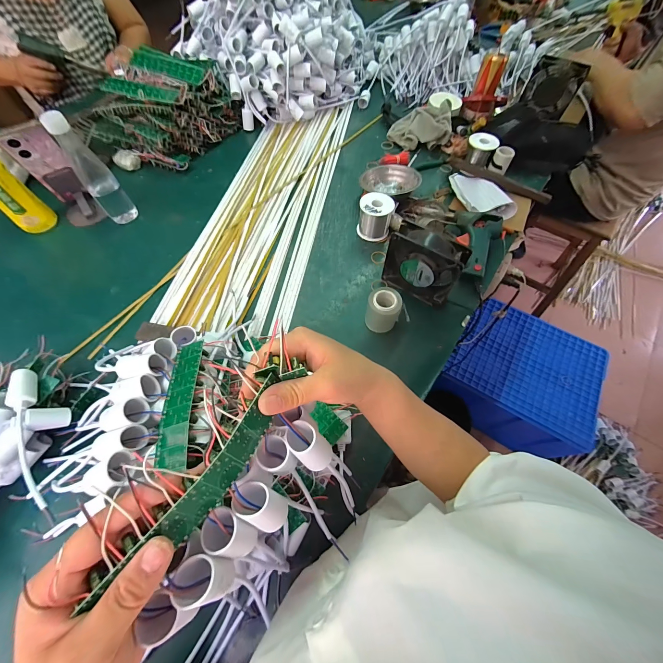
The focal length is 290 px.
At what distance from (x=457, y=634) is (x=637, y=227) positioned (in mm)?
2408

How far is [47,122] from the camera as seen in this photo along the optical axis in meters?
0.450

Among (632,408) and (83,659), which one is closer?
(83,659)

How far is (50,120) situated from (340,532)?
0.746 m

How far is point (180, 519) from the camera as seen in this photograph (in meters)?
0.179

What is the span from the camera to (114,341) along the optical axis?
47.2cm

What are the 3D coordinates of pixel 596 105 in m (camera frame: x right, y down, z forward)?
(0.764, -0.649, 0.826)

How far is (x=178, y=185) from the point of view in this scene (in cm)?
67.0

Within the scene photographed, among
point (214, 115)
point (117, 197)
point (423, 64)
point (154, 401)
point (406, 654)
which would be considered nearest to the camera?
point (406, 654)

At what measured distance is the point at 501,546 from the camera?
0.707ft

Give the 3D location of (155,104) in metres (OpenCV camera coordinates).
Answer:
(-0.379, -0.488, 0.618)

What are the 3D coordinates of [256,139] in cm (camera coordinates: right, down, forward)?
(-20.1, -51.8, 77.3)

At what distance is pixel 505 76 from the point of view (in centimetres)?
86.0

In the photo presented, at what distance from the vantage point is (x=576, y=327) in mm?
1386

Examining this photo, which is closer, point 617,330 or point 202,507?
point 202,507

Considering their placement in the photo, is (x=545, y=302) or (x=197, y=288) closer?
(x=197, y=288)

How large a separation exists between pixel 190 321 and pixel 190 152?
489 millimetres

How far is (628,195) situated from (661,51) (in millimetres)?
349

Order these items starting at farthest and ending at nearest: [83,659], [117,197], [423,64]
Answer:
1. [423,64]
2. [117,197]
3. [83,659]

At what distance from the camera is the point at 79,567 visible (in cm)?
15.4

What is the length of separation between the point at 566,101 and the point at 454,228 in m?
0.548

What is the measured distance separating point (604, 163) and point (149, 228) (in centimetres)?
126.9

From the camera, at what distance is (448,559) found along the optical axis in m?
0.197
